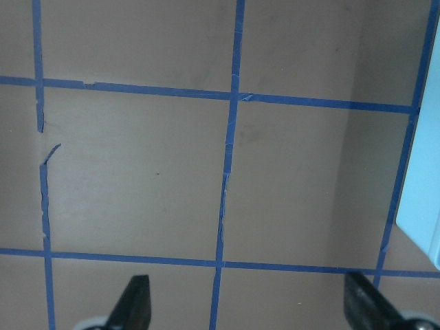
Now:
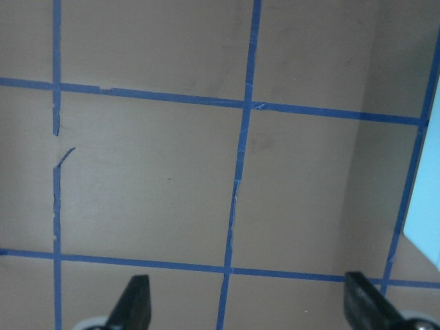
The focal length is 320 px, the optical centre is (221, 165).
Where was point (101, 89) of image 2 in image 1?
[84, 83]
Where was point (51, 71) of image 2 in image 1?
[33, 67]
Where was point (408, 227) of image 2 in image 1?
[400, 217]
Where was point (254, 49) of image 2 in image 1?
[239, 39]
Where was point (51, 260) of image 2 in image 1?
[42, 258]
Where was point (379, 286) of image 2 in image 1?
[372, 277]
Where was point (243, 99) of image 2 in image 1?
[229, 90]
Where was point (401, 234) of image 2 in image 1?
[394, 224]
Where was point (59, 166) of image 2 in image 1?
[45, 163]
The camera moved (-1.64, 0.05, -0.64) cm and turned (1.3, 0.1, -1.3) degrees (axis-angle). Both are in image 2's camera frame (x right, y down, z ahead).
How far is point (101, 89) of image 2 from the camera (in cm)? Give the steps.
In image 1: (84, 83)
Lens distortion: small
Corrected for the turn = (84, 83) rotated by (-1.3, -0.1, 1.3) degrees = (86, 88)
Disparity in x = 86 − 101 = -15 px
Pixels from centre = 86 − 221 = -135 px
Depth = (focal length × move right − pixels from centre × move ahead) / disparity = (320 × (-1.64) − (-135) × (-0.64)) / (-15) = (-524.8 − 86.4) / (-15) = -611.2 / (-15) = 40.7 cm
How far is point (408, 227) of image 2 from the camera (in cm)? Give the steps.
In image 1: (400, 217)
Lens distortion: small
Corrected for the turn = (400, 217) rotated by (-1.3, -0.1, 1.3) degrees = (399, 228)
Disparity in x = 399 − 408 = -9 px, too small to triangulate
Estimated depth ≈ 44.8 cm
